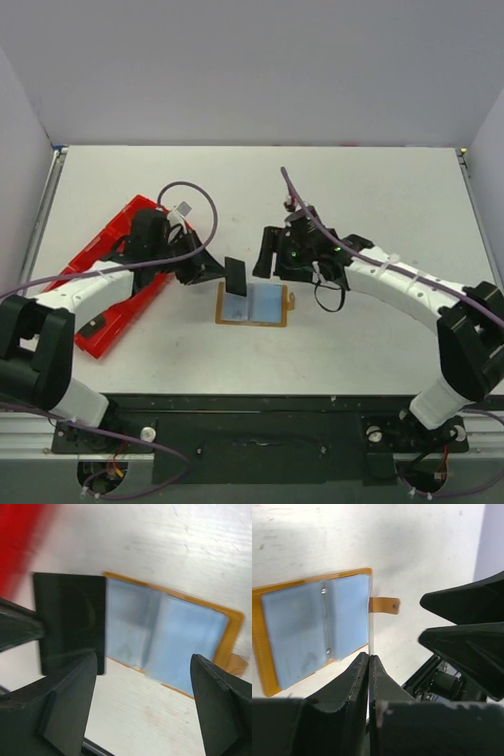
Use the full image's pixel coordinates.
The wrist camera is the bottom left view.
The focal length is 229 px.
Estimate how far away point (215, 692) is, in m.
0.096
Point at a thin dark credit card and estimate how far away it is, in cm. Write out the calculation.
Pixel: (71, 622)
Edge pixels: (44, 623), (105, 623)
Size in the image = 105 - 44 = 61 px
Actual size ≈ 4.5 cm
Depth = focal length × actual size / size in the image = 229 × 4.5 / 61 = 16.9 cm
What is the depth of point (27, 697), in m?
0.076
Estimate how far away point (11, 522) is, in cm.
25.8
